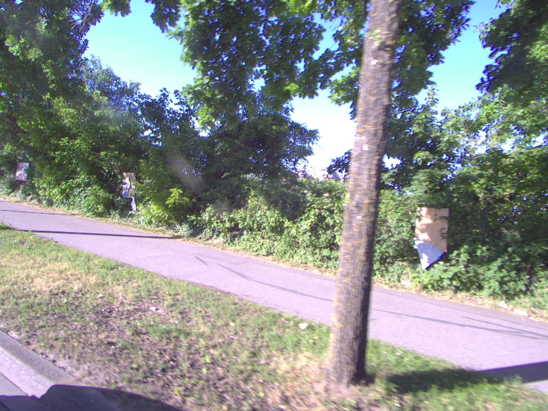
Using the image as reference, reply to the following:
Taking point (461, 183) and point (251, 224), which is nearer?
point (461, 183)

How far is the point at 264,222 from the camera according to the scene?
9.00 metres

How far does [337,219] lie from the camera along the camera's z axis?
792 cm

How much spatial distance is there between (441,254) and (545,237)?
1749mm

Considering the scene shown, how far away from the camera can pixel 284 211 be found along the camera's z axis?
8.84 meters

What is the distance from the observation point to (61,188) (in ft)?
41.3

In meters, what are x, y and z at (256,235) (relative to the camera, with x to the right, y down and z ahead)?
(-0.47, 0.80, 9.19)

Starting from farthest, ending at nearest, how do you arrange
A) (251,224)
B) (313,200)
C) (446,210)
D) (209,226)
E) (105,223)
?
(105,223)
(209,226)
(251,224)
(313,200)
(446,210)

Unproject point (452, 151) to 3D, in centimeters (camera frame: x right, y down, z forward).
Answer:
(454, -131, 884)

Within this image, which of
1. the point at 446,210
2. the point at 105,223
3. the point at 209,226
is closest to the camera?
the point at 446,210

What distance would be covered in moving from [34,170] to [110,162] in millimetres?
5513

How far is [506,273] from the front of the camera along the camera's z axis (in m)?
6.31

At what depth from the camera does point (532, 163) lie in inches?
371

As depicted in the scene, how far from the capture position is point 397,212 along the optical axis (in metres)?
7.38

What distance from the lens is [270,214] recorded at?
887cm

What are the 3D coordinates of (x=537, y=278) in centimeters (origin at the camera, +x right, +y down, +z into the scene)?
(502, 134, 661)

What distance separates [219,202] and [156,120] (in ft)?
14.1

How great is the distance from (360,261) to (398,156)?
7.91m

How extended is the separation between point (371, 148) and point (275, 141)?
29.5 ft

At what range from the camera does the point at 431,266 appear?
23.3 feet

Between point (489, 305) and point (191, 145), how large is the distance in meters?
8.57

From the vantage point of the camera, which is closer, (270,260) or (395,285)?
(395,285)

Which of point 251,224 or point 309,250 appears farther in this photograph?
point 251,224
